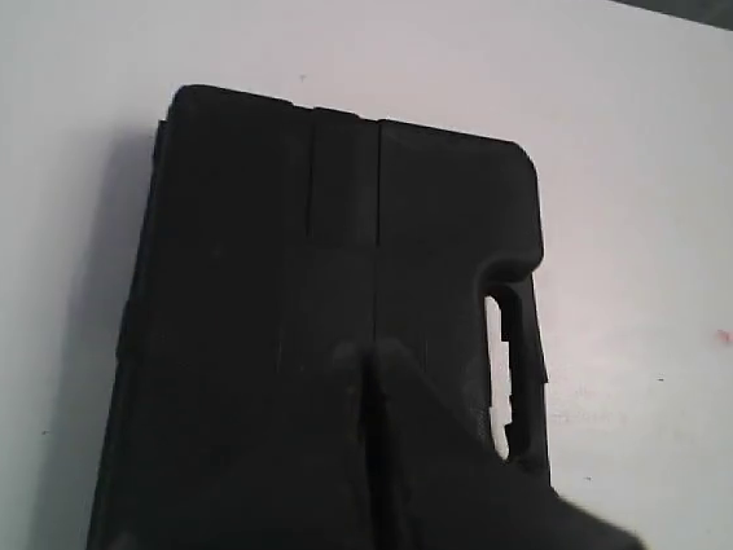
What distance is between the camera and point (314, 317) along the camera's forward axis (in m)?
0.299

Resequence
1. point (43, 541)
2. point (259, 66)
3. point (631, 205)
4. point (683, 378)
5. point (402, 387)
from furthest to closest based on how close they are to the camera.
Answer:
1. point (631, 205)
2. point (683, 378)
3. point (259, 66)
4. point (43, 541)
5. point (402, 387)

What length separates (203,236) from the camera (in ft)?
0.965

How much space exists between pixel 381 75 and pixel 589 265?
0.193 m

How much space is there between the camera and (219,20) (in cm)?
40.7

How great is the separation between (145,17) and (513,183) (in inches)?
9.75

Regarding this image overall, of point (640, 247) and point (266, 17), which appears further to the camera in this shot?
point (640, 247)

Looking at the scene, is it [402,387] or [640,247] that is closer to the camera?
[402,387]

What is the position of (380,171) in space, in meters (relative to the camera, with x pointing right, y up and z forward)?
(0.007, 0.056, 0.340)

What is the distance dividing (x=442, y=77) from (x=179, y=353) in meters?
0.282

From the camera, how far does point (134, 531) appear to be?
9.84 inches

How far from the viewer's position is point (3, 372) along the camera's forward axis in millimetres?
307

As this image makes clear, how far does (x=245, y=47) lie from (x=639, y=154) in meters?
0.302

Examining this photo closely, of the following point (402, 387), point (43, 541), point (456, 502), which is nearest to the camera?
point (456, 502)

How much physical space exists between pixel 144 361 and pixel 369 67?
0.853ft

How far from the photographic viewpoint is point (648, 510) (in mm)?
393

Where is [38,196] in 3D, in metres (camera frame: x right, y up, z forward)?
(-0.173, 0.042, 0.337)

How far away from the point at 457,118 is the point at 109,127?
22.7 cm

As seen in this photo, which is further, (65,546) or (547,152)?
(547,152)

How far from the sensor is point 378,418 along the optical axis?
96 mm

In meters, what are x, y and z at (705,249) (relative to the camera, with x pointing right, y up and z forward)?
(0.250, 0.020, 0.477)

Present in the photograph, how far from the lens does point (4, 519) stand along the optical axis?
11.43 inches

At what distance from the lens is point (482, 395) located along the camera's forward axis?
1.043 ft
